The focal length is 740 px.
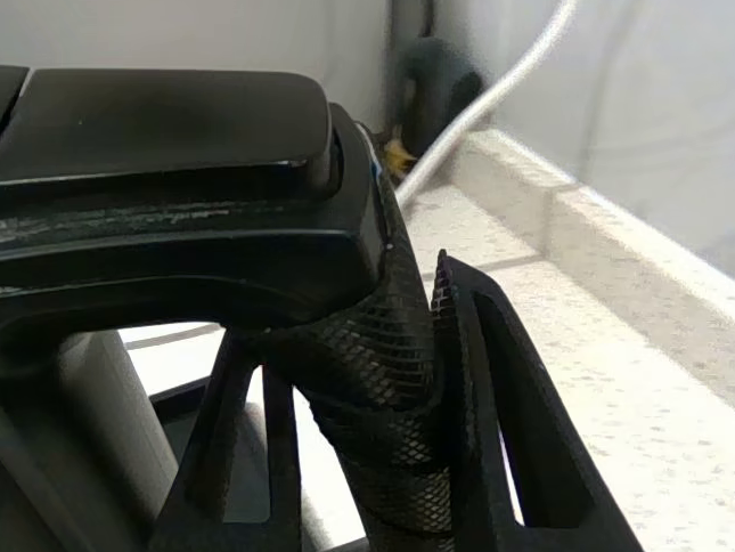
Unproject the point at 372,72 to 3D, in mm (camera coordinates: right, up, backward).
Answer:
(2, 132, -489)

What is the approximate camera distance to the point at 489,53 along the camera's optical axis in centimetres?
45.5

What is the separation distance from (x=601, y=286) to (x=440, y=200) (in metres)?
0.13

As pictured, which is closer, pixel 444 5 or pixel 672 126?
pixel 672 126

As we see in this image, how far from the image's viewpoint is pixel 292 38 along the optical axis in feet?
1.48

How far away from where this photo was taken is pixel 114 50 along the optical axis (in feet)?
1.30

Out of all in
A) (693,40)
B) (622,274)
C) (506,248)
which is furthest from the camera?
(506,248)

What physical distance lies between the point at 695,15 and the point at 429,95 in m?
0.19

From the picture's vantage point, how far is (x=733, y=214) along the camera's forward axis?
33.7cm

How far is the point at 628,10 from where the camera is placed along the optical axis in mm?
358

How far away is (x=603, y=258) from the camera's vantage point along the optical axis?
40.0cm

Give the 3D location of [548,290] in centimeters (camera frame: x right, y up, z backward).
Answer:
(10.1, -0.9, -42.3)

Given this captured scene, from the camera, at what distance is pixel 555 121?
1.401 ft

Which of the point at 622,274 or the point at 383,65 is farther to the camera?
the point at 383,65

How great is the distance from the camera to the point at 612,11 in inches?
14.42

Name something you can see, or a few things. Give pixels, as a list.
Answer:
- textured handle (391, 397)

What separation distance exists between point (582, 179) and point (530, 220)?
41 millimetres

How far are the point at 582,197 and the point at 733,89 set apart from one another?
4.26 inches
